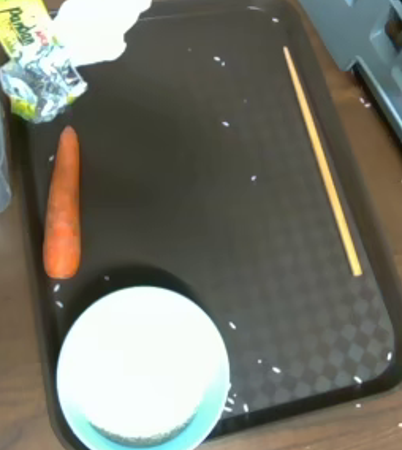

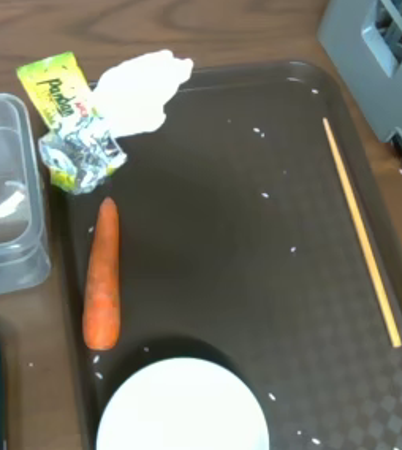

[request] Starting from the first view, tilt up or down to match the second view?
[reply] up
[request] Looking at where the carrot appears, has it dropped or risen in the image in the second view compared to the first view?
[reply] dropped
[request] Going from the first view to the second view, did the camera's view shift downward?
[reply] no
